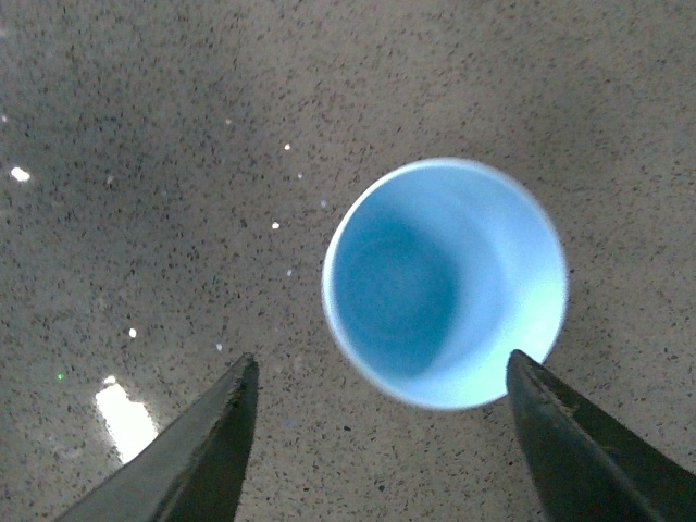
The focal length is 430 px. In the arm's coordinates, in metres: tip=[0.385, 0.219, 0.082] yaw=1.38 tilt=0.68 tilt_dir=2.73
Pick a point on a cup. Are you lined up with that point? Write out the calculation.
Cup: at (445, 284)
Where the gripper would land if lowered straight down: (319, 341)
Error right in the picture ≈ 0.065 m
Error up in the picture ≈ 0.030 m
Picture right, in the arm's axes = (cos(yaw), sin(yaw)) = (cos(1.38), sin(1.38)) = (0.190, 0.982)
Picture up, in the arm's axes = (-sin(yaw), cos(yaw)) = (-0.982, 0.190)
Move = error right × picture right + error up × picture up = 0.065 × (0.190, 0.982) + 0.030 × (-0.982, 0.190) = (-0.017, 0.070) m
Target = tip + move = (0.385, 0.219) + (-0.017, 0.070) = (0.368, 0.289) m
Length of the move = √((-0.017)² + 0.070²) = 0.072 m
Lined up (within 0.02 m)? 0.072 ≥ 0.02, so no
